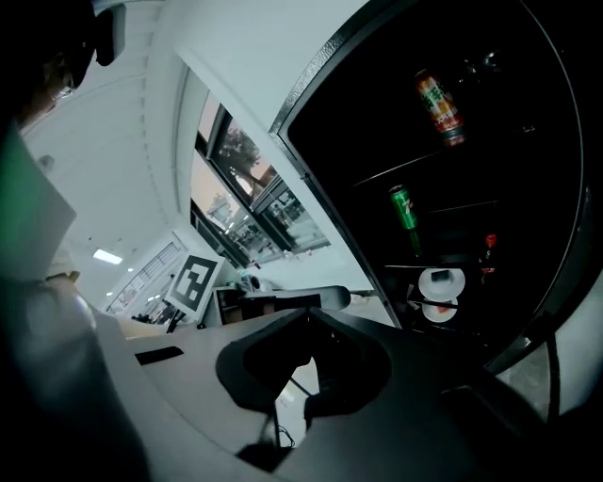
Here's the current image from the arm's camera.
point (195, 165)-point (336, 278) closer to camera: point (336, 278)
point (260, 131) observed depth (cm): 56.2
more distant of point (287, 211) / point (347, 252): point (287, 211)
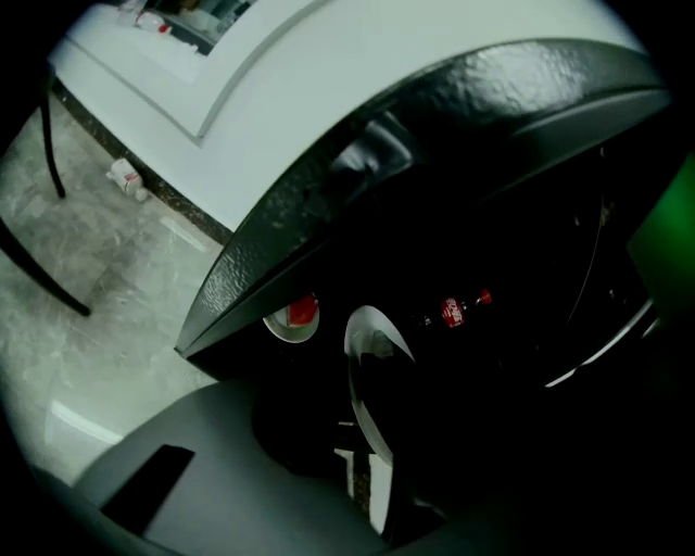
point (326, 127)-point (207, 255) closer to camera: point (326, 127)
point (269, 150) observed depth (cm): 27.9
more distant of point (206, 227) / point (276, 153): point (206, 227)
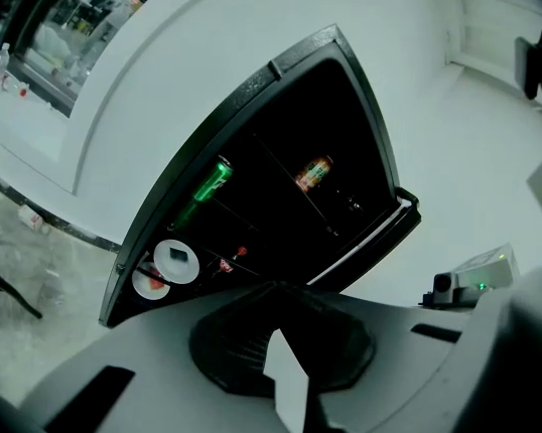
the orange can located at (314, 172)-the fridge door located at (371, 255) closer to camera: fridge door
the white plate located at (176, 260) observed depth (cm): 40.0
more distant of the green can located at (213, 180) / point (172, 195): green can located at (213, 180)
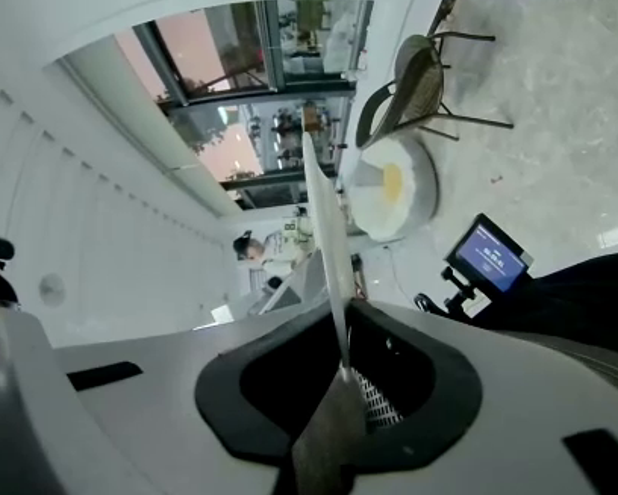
point (168, 106)-point (153, 288) closer to camera: point (168, 106)
point (196, 209) observed depth (cm): 347.5
more distant of point (337, 127) / point (217, 35): point (337, 127)
